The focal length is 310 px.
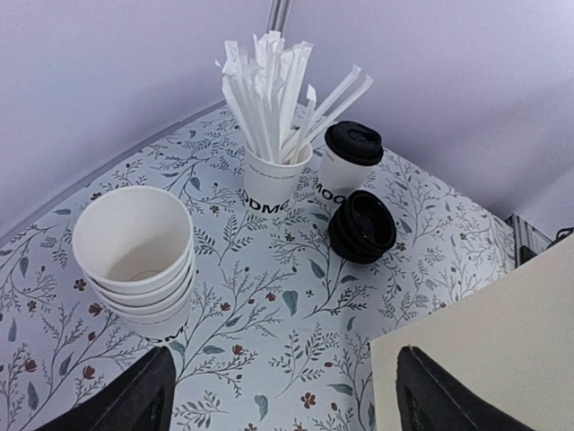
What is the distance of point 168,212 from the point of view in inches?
8.83

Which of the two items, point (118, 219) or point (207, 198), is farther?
point (207, 198)

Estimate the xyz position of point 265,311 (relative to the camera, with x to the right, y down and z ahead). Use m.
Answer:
(-0.022, 0.116, 0.342)

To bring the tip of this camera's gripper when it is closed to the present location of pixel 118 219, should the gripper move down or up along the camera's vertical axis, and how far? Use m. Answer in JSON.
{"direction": "up", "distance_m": 0.045}

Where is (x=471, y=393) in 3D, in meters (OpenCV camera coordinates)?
(0.048, 0.047, 0.059)

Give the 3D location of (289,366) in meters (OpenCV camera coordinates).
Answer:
(0.005, 0.168, 0.302)

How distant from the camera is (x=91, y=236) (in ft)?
0.64

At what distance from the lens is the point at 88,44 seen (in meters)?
0.31

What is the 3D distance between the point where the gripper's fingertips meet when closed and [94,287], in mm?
156

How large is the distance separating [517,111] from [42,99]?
2.738 ft

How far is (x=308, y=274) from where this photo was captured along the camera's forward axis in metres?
0.39

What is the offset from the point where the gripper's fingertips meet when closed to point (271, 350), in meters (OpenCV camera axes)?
(-0.015, 0.100, 0.217)

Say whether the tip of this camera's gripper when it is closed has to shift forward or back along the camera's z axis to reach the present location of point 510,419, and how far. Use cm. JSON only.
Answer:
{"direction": "back", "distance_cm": 4.8}

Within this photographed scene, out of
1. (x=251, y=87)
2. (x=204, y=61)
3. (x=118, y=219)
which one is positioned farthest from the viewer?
(x=204, y=61)

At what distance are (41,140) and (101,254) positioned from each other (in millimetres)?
260

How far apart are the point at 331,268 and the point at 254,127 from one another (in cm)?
21.2

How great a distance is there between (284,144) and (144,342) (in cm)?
28.5

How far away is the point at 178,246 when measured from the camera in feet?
0.76

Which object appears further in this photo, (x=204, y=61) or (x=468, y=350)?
(x=204, y=61)

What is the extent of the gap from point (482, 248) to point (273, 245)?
1.336 feet

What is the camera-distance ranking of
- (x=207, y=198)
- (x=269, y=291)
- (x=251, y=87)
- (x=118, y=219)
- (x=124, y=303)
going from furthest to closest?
1. (x=207, y=198)
2. (x=269, y=291)
3. (x=251, y=87)
4. (x=118, y=219)
5. (x=124, y=303)

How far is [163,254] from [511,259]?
62.3cm

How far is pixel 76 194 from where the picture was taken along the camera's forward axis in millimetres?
387

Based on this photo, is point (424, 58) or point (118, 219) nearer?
point (118, 219)

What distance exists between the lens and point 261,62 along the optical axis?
0.32 meters

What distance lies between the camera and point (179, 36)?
1.477 ft

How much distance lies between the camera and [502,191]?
606 mm
